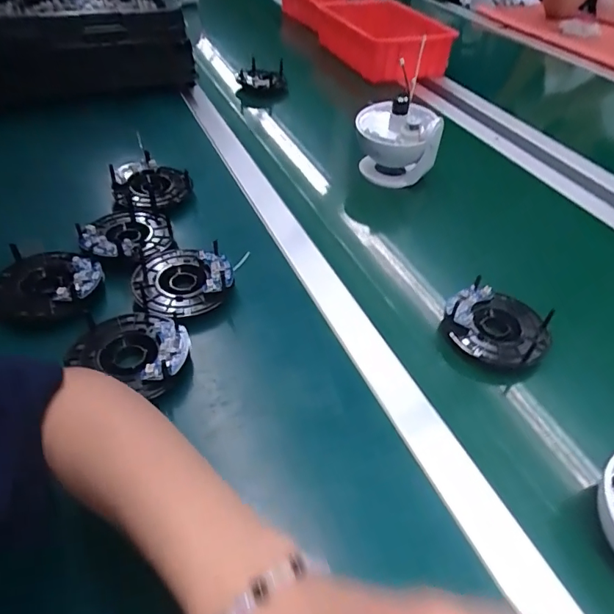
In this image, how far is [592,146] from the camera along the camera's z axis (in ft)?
4.929

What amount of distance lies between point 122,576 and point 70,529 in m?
0.043

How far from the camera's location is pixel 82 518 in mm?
271

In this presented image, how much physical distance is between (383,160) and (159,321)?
1.360 feet

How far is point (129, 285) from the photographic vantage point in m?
0.490

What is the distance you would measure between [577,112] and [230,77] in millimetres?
1485

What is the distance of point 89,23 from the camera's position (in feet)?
2.549

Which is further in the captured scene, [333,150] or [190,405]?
[333,150]

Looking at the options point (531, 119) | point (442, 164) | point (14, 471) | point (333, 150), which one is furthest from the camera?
point (531, 119)

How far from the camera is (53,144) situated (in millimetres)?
788

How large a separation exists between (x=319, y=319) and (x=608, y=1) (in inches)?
59.43

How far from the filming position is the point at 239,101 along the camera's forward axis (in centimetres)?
94.3

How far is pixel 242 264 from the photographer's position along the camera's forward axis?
21.27 inches

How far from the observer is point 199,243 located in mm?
539

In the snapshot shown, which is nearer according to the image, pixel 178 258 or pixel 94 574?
pixel 94 574

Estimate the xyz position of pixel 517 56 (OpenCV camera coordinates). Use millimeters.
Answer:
(636, -758, 1441)

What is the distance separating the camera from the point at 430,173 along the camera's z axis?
0.686m

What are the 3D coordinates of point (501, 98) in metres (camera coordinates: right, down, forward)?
(0.633, -0.681, 1.553)

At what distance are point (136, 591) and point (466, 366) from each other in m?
0.347

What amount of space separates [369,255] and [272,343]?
19.3 centimetres

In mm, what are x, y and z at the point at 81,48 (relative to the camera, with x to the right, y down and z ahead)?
(-386, -444, 818)

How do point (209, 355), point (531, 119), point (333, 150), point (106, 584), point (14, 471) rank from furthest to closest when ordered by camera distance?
point (531, 119) > point (333, 150) > point (209, 355) > point (106, 584) > point (14, 471)
